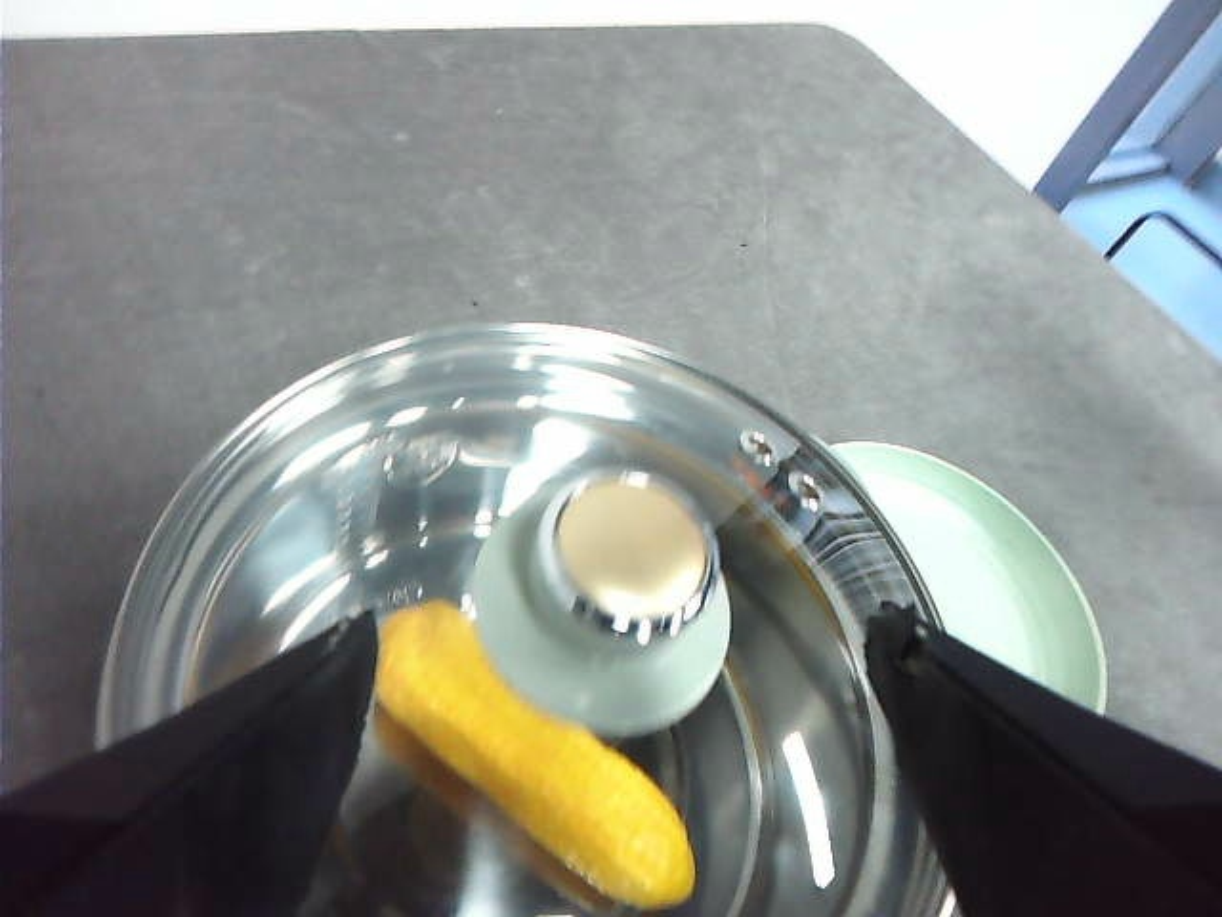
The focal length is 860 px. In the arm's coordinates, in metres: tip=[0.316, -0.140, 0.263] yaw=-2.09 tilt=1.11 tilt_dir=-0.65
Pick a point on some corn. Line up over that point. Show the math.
Corn: at (526, 755)
Spot straight below the gripper: below the image
Gap right in the image: about 0.010 m
Gap up in the image: about 0.048 m
Image right, in the arm's axes = (cos(yaw), sin(yaw)) = (cos(-2.09), sin(-2.09)) = (-0.496, -0.868)
Image up, in the arm's axes = (-sin(yaw), cos(yaw)) = (0.868, -0.496)
Move = gap right * image right + gap up * image up = 0.010 * (-0.496, -0.868) + 0.048 * (0.868, -0.496) = (0.037, -0.032) m
New position = tip + move = (0.316, -0.140) + (0.037, -0.032) = (0.353, -0.172) m
Distance to move = sqrt(0.037^2 + (-0.032)^2) = 0.049 m
Lined up already (within 0.02 m)? 0.049 >= 0.02, so no
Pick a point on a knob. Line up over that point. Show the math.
Knob: at (621, 575)
Spot straight below the gripper: below the image
Gap right in the image: about 0.014 m
Gap up in the image: about 0.048 m
Image right, in the arm's axes = (cos(yaw), sin(yaw)) = (cos(-2.09), sin(-2.09)) = (-0.496, -0.868)
Image up, in the arm's axes = (-sin(yaw), cos(yaw)) = (0.868, -0.496)
Move = gap right * image right + gap up * image up = 0.014 * (-0.496, -0.868) + 0.048 * (0.868, -0.496) = (0.035, -0.036) m
New position = tip + move = (0.316, -0.140) + (0.035, -0.036) = (0.351, -0.176) m
Distance to move = sqrt(0.035^2 + (-0.036)^2) = 0.050 m
Lined up already (within 0.02 m)? 0.050 >= 0.02, so no
